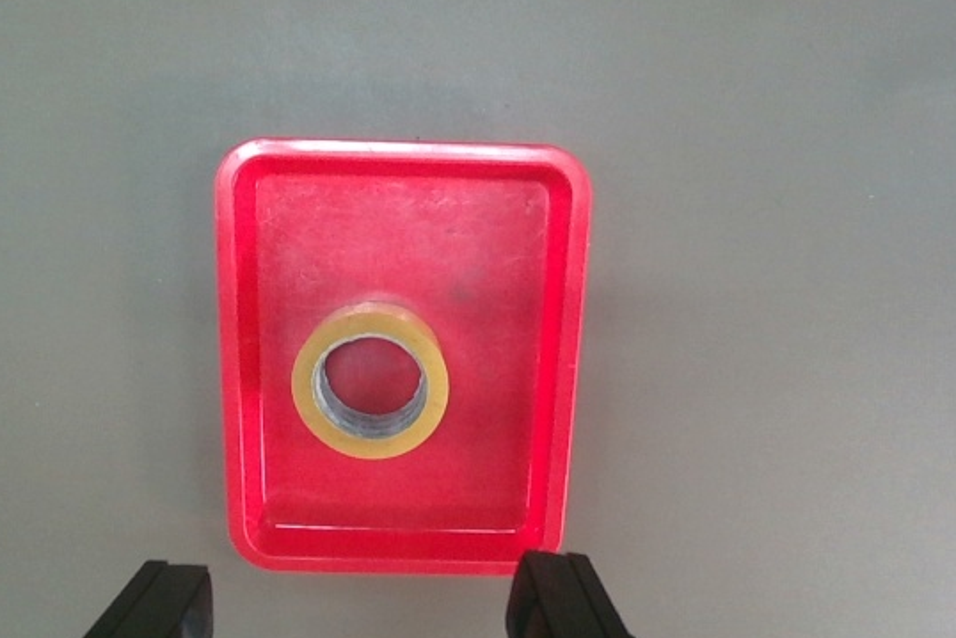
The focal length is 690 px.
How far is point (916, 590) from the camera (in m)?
0.586
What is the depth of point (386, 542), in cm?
56.4
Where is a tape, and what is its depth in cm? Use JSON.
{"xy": [352, 430], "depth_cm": 51.4}
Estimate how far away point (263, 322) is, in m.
0.534
